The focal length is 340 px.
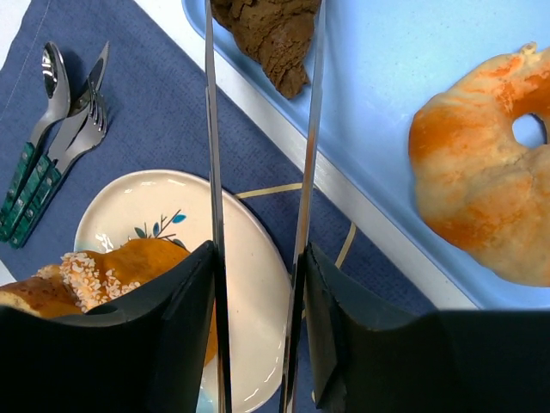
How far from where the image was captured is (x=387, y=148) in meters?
0.20

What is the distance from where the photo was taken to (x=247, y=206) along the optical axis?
234 millimetres

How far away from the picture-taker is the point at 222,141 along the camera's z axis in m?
0.23

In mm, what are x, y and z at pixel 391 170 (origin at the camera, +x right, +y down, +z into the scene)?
(68, -24, 197)

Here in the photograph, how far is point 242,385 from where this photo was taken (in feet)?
0.86

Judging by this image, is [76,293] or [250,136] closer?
[76,293]

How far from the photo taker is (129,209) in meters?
0.27

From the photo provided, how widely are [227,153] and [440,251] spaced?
0.489 ft

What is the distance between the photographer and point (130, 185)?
0.27 metres

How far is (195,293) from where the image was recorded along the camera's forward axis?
11.0 centimetres

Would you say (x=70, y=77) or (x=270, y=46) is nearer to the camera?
(x=270, y=46)

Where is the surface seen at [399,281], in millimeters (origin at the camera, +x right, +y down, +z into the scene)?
(76, 43, 206)

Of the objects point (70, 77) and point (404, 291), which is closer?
point (404, 291)

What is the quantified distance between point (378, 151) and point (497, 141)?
61 mm

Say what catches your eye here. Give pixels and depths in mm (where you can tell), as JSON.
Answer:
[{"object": "brown bread", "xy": [275, 35], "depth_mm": 177}, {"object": "orange ring bread", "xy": [481, 172]}]

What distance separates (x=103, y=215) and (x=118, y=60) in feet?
0.41

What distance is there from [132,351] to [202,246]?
2.96 inches

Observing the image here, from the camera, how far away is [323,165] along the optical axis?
0.701 feet
